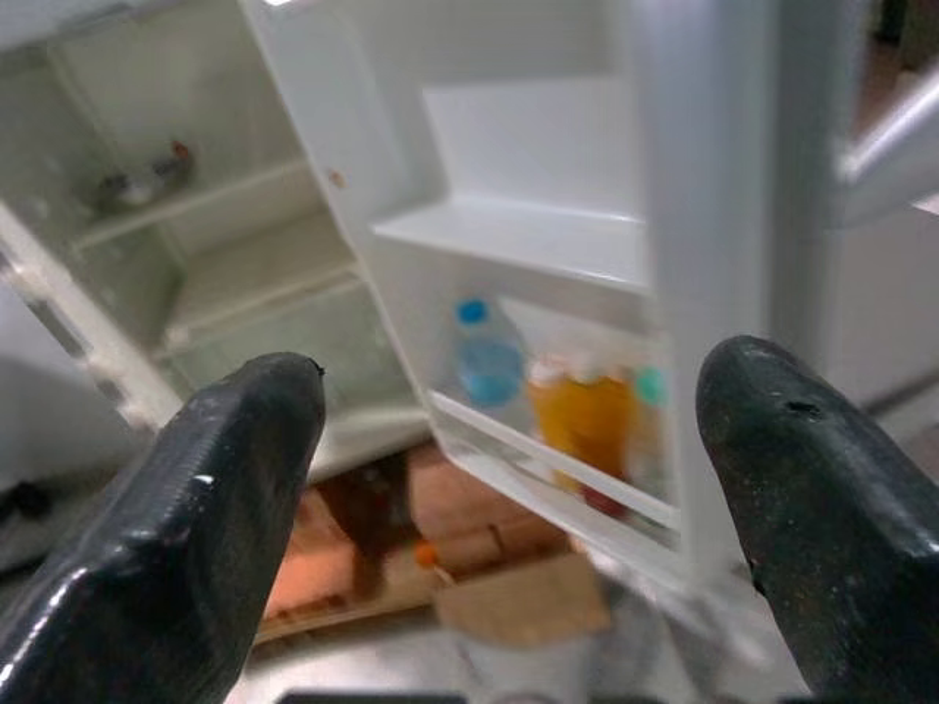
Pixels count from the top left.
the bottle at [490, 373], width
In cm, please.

7.0 centimetres

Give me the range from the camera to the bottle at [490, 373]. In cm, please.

64.4 centimetres

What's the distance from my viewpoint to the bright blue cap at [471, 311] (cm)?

61.2 centimetres

